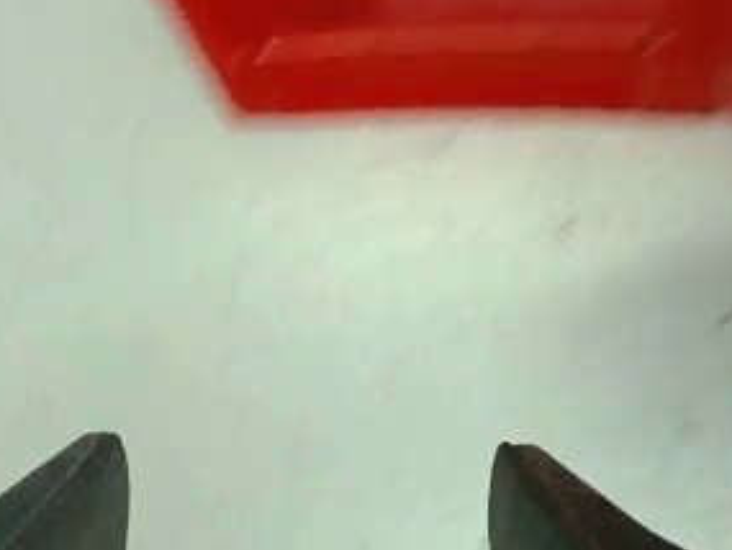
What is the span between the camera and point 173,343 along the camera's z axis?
0.337 meters

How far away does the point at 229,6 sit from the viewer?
26.1cm

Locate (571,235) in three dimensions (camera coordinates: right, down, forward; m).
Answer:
(0.053, -0.010, 0.293)

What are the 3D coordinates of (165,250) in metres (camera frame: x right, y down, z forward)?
(-0.060, -0.007, 0.335)

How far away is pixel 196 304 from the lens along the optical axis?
1.092 ft

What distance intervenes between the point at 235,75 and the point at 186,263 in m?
0.078

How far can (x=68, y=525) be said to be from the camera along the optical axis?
0.111 metres

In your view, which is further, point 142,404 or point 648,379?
point 142,404

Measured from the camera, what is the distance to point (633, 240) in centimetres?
28.8

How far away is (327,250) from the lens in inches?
12.47

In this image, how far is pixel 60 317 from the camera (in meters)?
0.350

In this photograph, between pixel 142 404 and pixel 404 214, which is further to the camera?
pixel 142 404

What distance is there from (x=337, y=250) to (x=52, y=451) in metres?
0.121

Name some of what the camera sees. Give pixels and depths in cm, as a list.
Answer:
- red tray (479, 42): 25.4 cm

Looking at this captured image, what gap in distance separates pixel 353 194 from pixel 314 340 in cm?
4.4

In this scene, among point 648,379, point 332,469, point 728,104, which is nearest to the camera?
point 728,104

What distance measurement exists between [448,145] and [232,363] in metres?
0.092

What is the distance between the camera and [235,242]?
0.326m
